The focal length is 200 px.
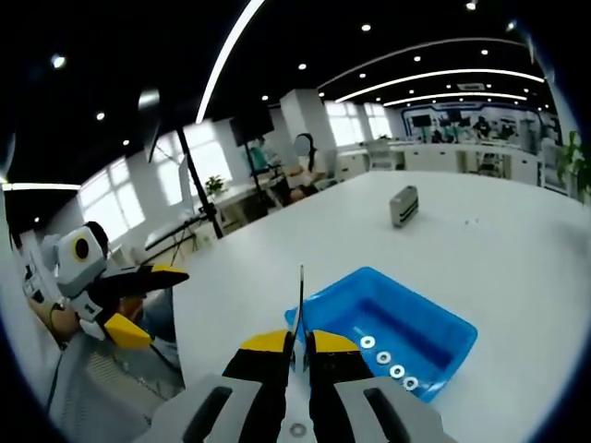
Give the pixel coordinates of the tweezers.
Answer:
(301, 294)

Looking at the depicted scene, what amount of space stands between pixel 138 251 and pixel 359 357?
4.80 m

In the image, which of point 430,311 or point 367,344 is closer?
point 430,311

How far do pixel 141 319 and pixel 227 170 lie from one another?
405.5 cm

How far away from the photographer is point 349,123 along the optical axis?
4924 millimetres

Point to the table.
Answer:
(517,249)

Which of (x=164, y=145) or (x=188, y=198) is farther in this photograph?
(x=164, y=145)

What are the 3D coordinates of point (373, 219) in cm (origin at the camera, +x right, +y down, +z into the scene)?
(19.8, -4.8, 48.3)

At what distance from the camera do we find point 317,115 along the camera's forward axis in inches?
144.36

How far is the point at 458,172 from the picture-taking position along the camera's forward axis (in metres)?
1.73

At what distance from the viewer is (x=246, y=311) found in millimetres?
300

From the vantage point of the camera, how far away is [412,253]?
1.009 ft

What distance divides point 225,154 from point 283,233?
423.4 cm

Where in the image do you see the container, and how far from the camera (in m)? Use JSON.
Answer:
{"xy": [435, 317], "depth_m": 0.140}

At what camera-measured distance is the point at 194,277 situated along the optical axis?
466mm

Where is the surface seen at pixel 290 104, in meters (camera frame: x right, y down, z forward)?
(-0.161, -2.915, 3.568)

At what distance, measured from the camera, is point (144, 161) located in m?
3.01

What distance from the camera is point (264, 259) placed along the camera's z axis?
0.45m

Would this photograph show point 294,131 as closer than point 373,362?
No

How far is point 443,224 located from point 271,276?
39.6cm
